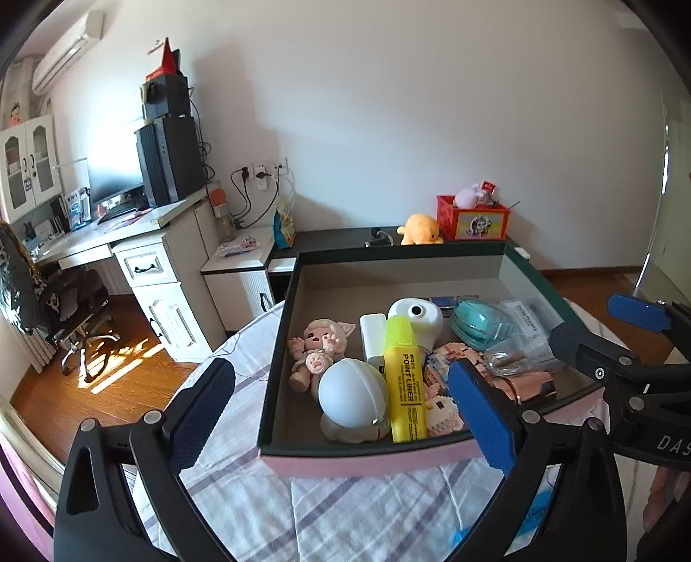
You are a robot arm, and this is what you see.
<question>Checking: how far is pixel column 125, row 213 from pixel column 155, row 327? (Unit: centimetres) Answer in JSON.</question>
<answer>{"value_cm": 60.7}</answer>
<question>Distance from camera: which is greater, pixel column 385, row 389 or pixel column 454, row 154? Answer in JSON.</question>
<answer>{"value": "pixel column 454, row 154"}</answer>
<question>i need the depth for pixel column 404, row 385
(Unit: centimetres) Answer in JSON.</question>
<answer>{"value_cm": 16.5}</answer>
<question>Estimate depth: pixel column 155, row 327. (Unit: centimetres) Answer in JSON.</question>
<answer>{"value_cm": 101.4}</answer>
<question>Tell me the distance from the camera to pixel column 125, row 213. (Unit: centimetres) Answer in JSON.</question>
<answer>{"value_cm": 99.8}</answer>
<question>Which one's further back, pixel column 307, row 103 or pixel column 373, row 362? Answer in JSON.</question>
<answer>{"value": "pixel column 307, row 103"}</answer>
